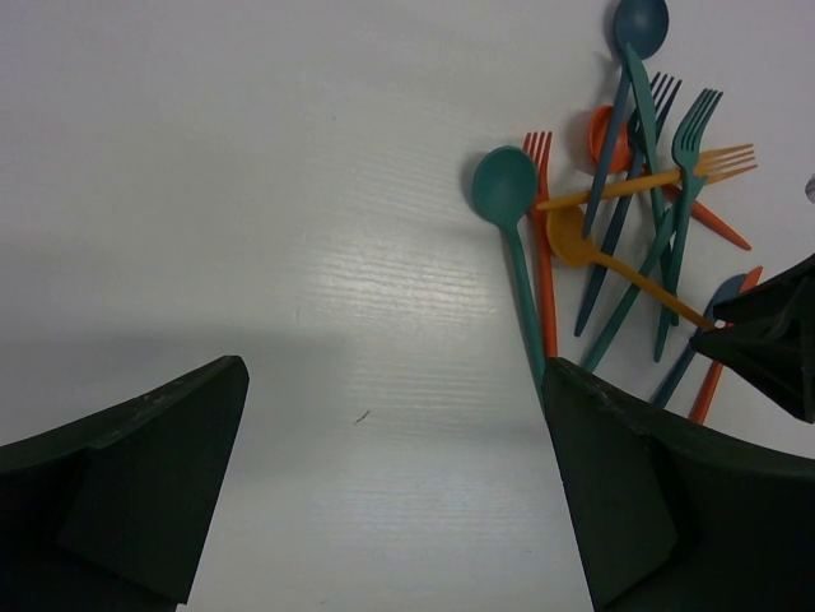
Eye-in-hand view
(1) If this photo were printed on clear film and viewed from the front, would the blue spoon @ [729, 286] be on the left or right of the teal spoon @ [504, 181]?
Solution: right
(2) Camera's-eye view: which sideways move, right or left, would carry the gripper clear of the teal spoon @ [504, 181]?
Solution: left
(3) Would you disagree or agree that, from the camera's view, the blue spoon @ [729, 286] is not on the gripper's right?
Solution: disagree
